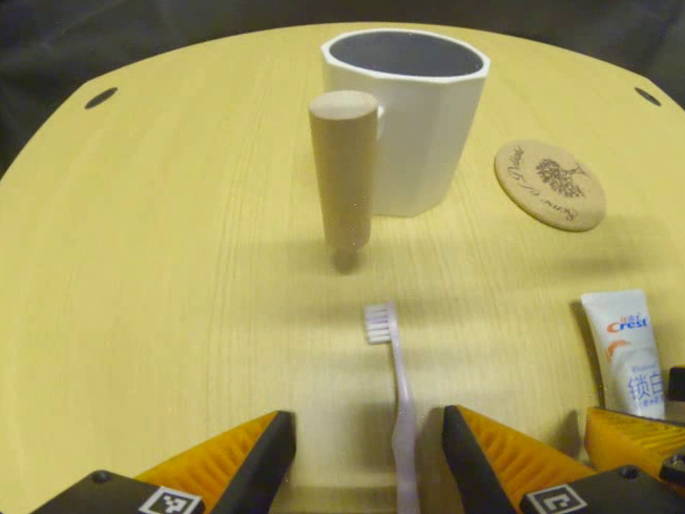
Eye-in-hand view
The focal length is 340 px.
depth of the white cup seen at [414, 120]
approx. 133 mm

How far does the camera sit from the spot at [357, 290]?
approx. 174 mm

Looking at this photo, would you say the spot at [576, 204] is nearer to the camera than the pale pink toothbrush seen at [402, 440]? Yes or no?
no

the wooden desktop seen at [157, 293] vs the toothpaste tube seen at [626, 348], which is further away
the wooden desktop

